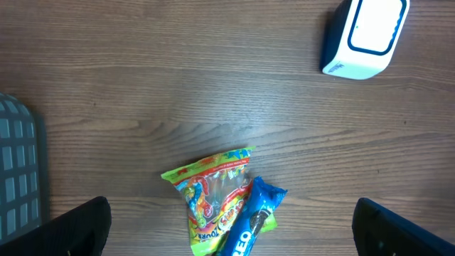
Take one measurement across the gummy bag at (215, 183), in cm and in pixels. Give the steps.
Actual size ≈ 11.1 cm
Edge pixels: (206, 158), (231, 226)
Size in pixels = √((231 − 206)² + (226 − 158)²) = 72 px
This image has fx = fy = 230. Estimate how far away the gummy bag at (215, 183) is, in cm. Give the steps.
Distance from the camera = focal length × actual size ÷ size in pixels = 230 × 11.1 ÷ 72 = 35.5 cm
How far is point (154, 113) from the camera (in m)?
0.378
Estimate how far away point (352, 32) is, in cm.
34.2
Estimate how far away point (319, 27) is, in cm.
41.3
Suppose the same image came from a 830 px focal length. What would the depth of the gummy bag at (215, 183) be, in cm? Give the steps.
Distance from the camera = focal length × actual size ÷ size in pixels = 830 × 11.1 ÷ 72 = 128.0 cm
